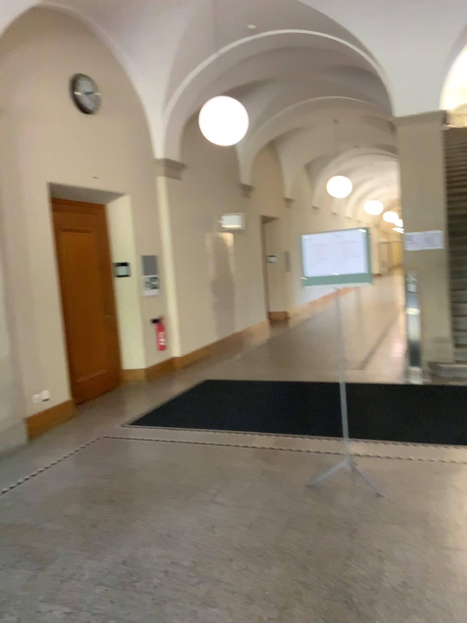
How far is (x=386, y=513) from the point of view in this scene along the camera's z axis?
127 inches

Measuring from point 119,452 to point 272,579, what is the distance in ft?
7.40

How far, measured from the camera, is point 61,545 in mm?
3131

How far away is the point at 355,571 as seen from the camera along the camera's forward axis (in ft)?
8.77

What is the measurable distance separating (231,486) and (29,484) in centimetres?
160

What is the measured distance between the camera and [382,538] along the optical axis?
2.96 metres

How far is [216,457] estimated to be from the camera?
14.2 ft

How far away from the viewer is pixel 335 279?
3.68 m

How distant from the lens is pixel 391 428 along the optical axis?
15.3 ft

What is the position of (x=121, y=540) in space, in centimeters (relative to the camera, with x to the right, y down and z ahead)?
(-67, 142, 313)

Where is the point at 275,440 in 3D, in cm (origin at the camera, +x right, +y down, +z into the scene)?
(38, 120, 462)

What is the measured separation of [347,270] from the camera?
3613mm

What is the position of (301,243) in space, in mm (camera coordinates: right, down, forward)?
(487, -431, 3666)

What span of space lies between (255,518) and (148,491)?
35.2 inches

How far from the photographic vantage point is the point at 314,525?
3141 mm
